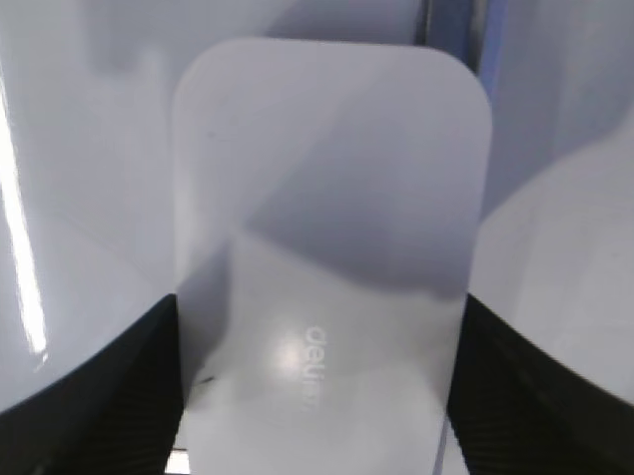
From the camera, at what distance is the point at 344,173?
96 mm

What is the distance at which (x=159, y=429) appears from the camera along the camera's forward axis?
99mm

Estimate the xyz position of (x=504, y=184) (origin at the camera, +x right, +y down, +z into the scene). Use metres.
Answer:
(0.053, -0.015, 0.139)

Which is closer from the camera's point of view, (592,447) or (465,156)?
(592,447)

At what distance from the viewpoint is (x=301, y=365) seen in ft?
0.361

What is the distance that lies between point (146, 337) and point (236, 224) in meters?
0.027

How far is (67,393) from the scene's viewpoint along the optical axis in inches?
3.02

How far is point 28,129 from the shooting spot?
133mm

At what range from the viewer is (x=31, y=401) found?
2.95 inches

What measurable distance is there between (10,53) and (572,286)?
0.171 m

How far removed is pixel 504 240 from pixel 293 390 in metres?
0.077

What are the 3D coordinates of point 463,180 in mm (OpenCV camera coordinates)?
(29, -11, 96)

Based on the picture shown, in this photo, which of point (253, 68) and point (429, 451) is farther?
point (429, 451)

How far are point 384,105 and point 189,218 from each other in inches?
1.78

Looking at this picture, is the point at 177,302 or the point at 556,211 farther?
the point at 556,211

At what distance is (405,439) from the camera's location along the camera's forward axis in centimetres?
11.8

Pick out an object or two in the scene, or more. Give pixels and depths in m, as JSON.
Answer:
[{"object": "white eraser", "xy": [326, 227], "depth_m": 0.099}]

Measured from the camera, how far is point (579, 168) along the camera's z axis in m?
0.136
